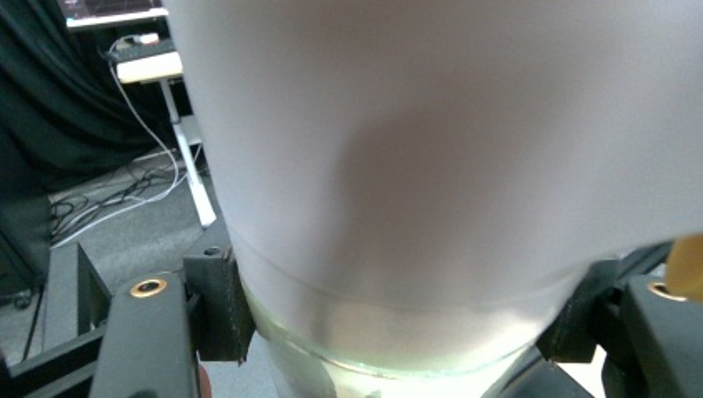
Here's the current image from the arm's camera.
| closer to viewer the spot at 277,104 vs the spot at 119,42 | the spot at 277,104 |
| spatial distance the spot at 277,104 to the spot at 22,149 | 82.0 inches |
| straight-line distance the spot at 577,313 to the spot at 119,42 | 68.2 inches |
| farther one between the spot at 363,157 and the spot at 4,282 | the spot at 4,282 |
| z offset the spot at 22,149 from the spot at 577,313 | 58.4 inches |
| the spot at 537,184 distance from viewpoint | 1.8 inches |
| line length the spot at 363,157 to the spot at 537,184 | 0.9 inches |
